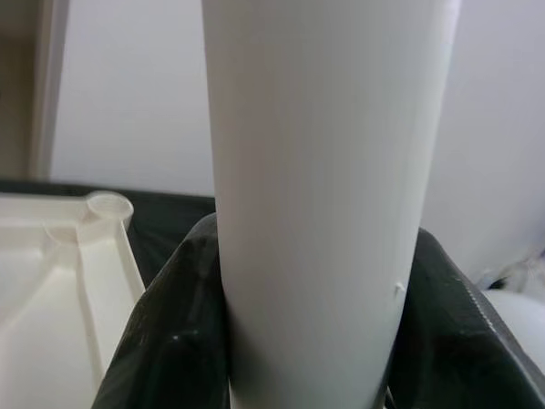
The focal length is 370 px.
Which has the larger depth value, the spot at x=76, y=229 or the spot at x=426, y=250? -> the spot at x=76, y=229
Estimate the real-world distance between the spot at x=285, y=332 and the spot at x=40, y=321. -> about 356mm
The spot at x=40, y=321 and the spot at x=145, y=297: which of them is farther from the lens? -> the spot at x=40, y=321
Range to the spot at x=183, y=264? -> about 63mm
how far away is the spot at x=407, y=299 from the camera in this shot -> about 61mm
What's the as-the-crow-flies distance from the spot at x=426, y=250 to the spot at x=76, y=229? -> about 481mm
